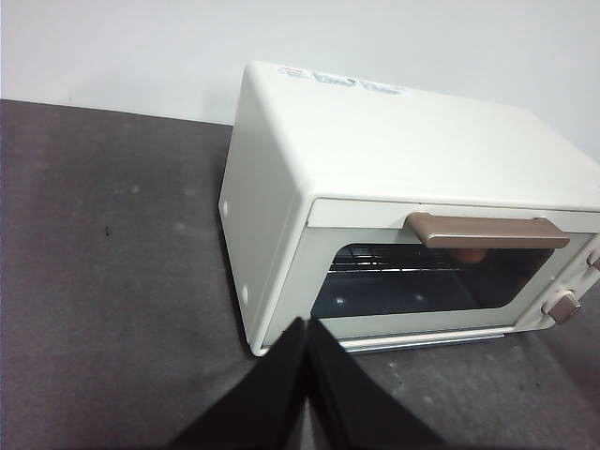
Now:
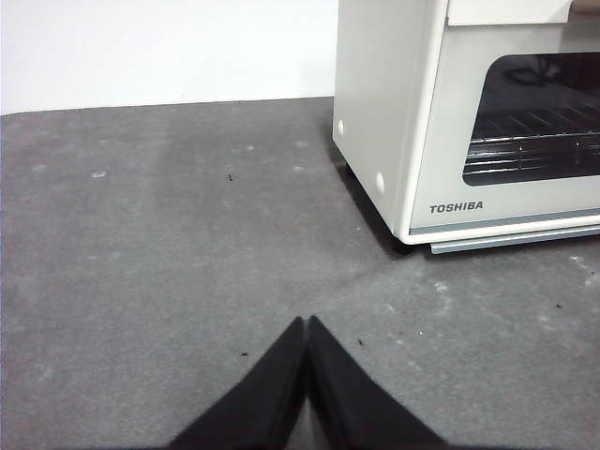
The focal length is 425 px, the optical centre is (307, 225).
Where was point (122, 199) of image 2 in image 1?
out of view
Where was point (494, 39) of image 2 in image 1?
[344, 234]
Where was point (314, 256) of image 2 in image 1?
[176, 348]
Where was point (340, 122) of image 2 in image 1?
[226, 203]
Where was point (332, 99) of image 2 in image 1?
[232, 131]
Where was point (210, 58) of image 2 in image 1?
[106, 69]
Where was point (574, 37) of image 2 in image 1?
[407, 235]
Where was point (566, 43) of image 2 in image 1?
[401, 238]
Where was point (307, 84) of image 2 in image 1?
[209, 112]
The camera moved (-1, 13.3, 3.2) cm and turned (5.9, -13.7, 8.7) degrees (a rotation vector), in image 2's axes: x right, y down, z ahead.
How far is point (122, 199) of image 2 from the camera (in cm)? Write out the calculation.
Match in image 1: out of view, so can't triangulate
Depth: about 42.4 cm
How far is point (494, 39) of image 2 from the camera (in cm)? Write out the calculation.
Match in image 1: (344, 234)
Lens distortion: small
Without the rotation = (344, 234) rotated by (-5.9, 13.7, -8.7) degrees = (455, 266)
Parallax in y = 266 - 39 = 227 px
Pixels from centre = 266 - 225 = 41 px
Depth = (focal length * move down - pixels from centre * move ahead) / parallax = (425 * 13.3 - 41 * 3.2) / 227 = (5652.5 - 131.2) / 227 = 5521.3 / 227 = 24.3 cm
